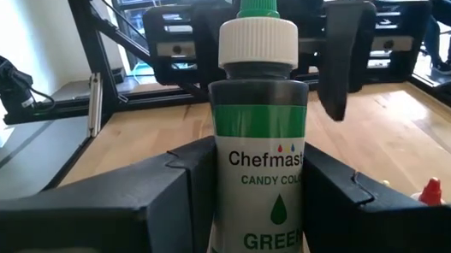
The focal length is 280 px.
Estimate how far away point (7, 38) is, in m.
2.766
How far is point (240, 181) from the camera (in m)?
0.085
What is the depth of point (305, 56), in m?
0.197
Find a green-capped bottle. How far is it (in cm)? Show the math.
Pixel: (258, 99)
Edge pixels: (212, 104), (306, 104)
Size in pixels = 306 - 212 = 94 px
Actual size ≈ 3.1 cm
Depth = focal length × actual size / size in pixels = 280 × 3.1 / 94 = 9.2 cm
